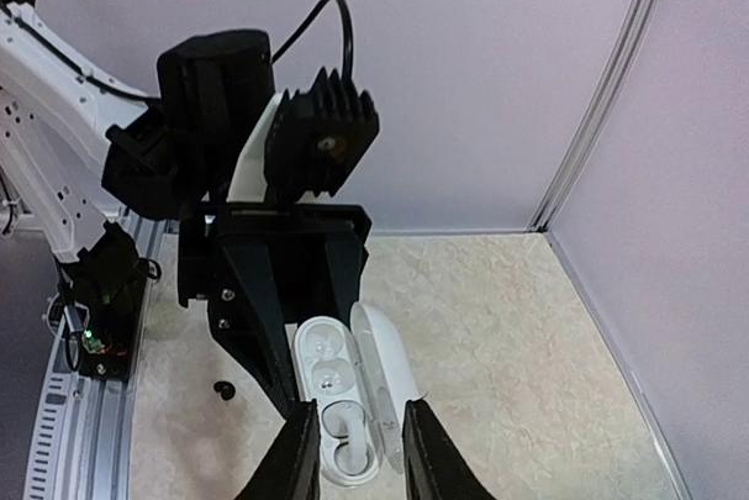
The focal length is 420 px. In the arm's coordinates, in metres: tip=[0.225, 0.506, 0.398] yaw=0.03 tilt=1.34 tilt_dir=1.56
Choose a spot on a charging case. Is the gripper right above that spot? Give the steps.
Charging case: at (355, 370)
Spot straight below the gripper: (337, 471)
Gap right in the image ≈ 0.005 m
Gap up in the image ≈ 0.037 m
Image right, in the arm's axes = (cos(yaw), sin(yaw)) = (cos(0.03), sin(0.03)) = (1.000, 0.030)
Image up, in the arm's axes = (-sin(yaw), cos(yaw)) = (-0.030, 1.000)
Move = gap right × image right + gap up × image up = 0.005 × (1.000, 0.030) + 0.037 × (-0.030, 1.000) = (0.004, 0.037) m
New position = tip + move = (0.225, 0.506) + (0.004, 0.037) = (0.229, 0.543) m
Length of the move = √(0.004² + 0.037²) = 0.037 m
Lined up (within 0.02 m)? 0.037 ≥ 0.02, so no
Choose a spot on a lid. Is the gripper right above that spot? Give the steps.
Lid: at (391, 385)
Spot straight below the gripper: (337, 471)
Gap right in the image ≈ 0.015 m
Gap up in the image ≈ 0.026 m
Image right, in the arm's axes = (cos(yaw), sin(yaw)) = (cos(0.03), sin(0.03)) = (1.000, 0.030)
Image up, in the arm's axes = (-sin(yaw), cos(yaw)) = (-0.030, 1.000)
Move = gap right × image right + gap up × image up = 0.015 × (1.000, 0.030) + 0.026 × (-0.030, 1.000) = (0.014, 0.026) m
New position = tip + move = (0.225, 0.506) + (0.014, 0.026) = (0.239, 0.532) m
Length of the move = √(0.014² + 0.026²) = 0.030 m
Lined up (within 0.02 m)? 0.030 ≥ 0.02, so no
